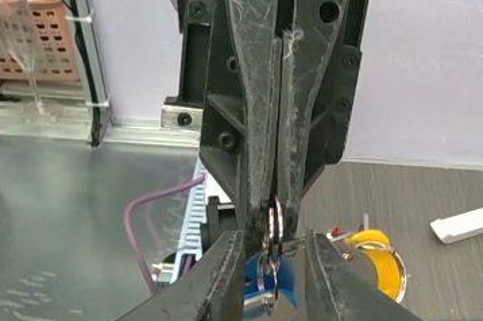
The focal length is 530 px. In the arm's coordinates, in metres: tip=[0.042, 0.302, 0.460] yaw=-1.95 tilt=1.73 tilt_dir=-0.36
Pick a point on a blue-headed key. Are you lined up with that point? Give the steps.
Blue-headed key: at (259, 285)
Going straight down, the gripper lands at: (273, 243)
Gap right in the picture ≈ -0.003 m
Gap up in the picture ≈ -0.003 m
Picture right, in the arm's axes = (cos(yaw), sin(yaw)) = (cos(-1.95), sin(-1.95)) = (-0.370, -0.929)
Picture up, in the arm's axes = (-sin(yaw), cos(yaw)) = (0.929, -0.370)
Move = gap right × picture right + gap up × picture up = -0.003 × (-0.370, -0.929) + (-0.003) × (0.929, -0.370) = (-0.002, 0.004) m
New position = tip + move = (0.042, 0.302) + (-0.002, 0.004) = (0.040, 0.306) m
Distance to move = √((-0.002)² + 0.004²) = 0.004 m
Lined up (within 0.02 m)? 0.004 < 0.02, so yes
